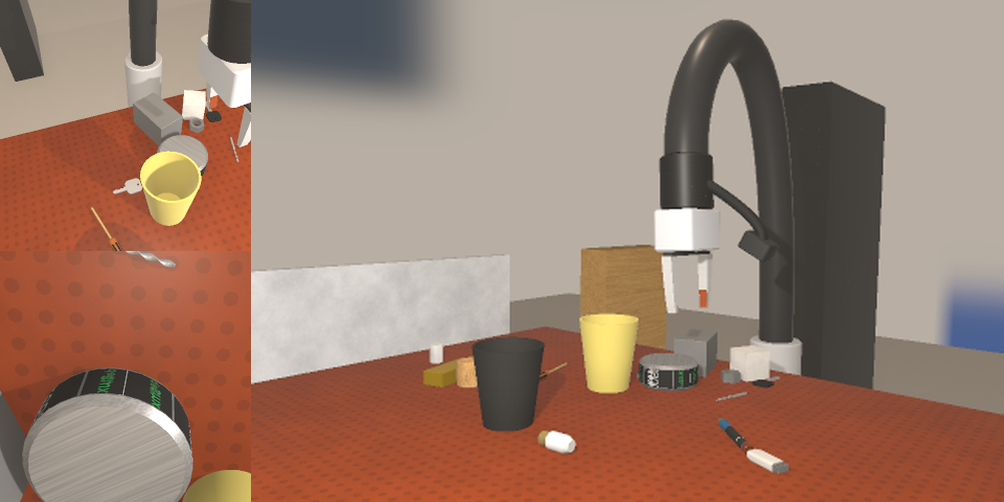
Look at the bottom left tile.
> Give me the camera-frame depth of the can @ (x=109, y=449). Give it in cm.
around 19.9 centimetres
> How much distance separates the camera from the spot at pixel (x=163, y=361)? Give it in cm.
around 21.4 centimetres
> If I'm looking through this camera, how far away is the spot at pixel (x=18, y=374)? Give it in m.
around 0.225 metres
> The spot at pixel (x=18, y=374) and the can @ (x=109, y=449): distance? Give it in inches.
around 2.6 inches
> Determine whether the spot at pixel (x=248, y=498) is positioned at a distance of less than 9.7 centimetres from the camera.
nope
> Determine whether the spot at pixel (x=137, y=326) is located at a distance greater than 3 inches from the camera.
yep
